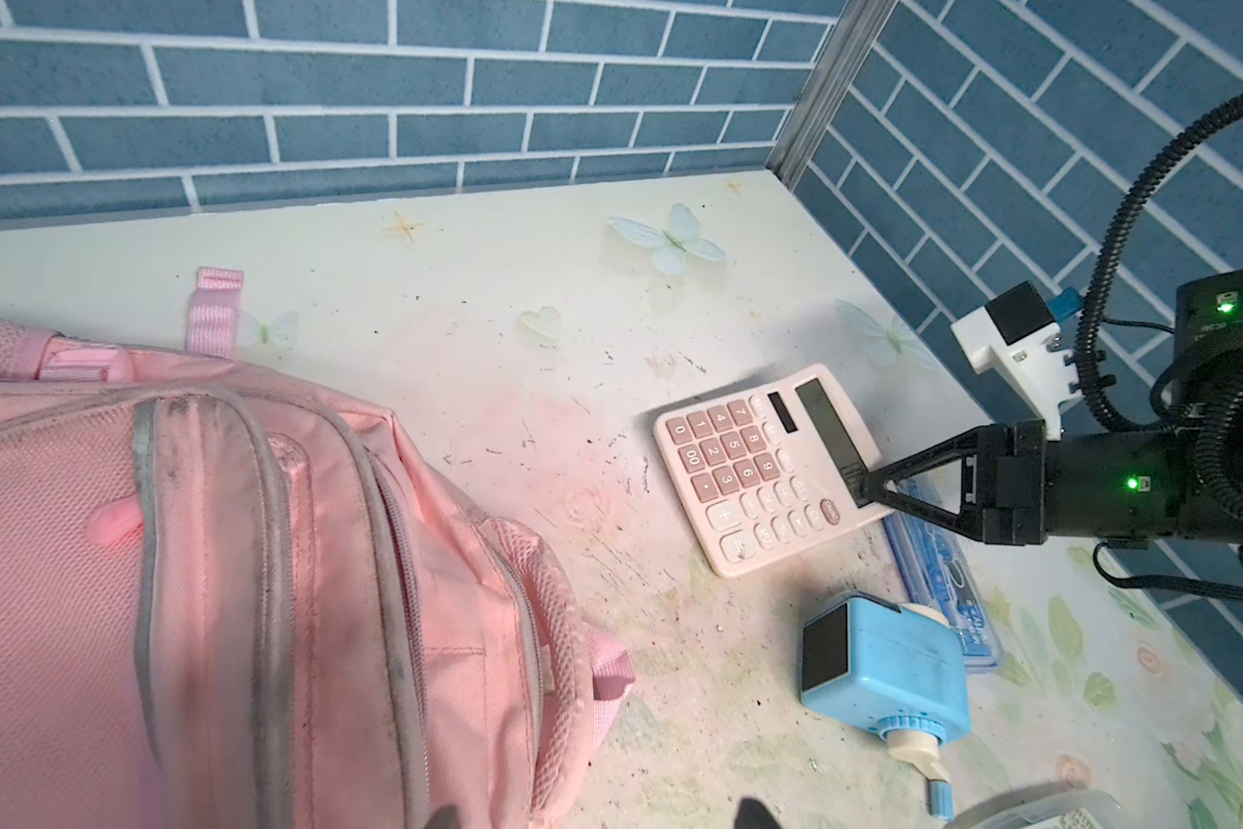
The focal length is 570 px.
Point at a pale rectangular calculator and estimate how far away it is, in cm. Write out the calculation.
Pixel: (772, 454)
Opposite edges: (744, 389), (808, 546)
Apparent size = sqrt((808 - 744)^2 + (546 - 389)^2) = 170 px
Actual size ≈ 11.8 cm
Depth = focal length * actual size / apparent size = 570 * 11.8 / 170 = 39.6 cm
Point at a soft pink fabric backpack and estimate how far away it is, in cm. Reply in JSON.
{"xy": [199, 638], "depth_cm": 22.4}
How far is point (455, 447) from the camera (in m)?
0.376
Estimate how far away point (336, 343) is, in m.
0.391
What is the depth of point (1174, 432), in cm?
28.2
